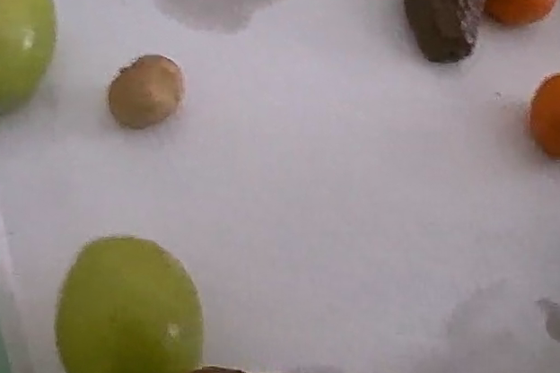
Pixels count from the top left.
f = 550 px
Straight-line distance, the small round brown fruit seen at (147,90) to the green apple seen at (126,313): 8.0 cm.
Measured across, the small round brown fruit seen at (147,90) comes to 2.7 cm.
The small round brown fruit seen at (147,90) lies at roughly 17.1 cm from the camera.
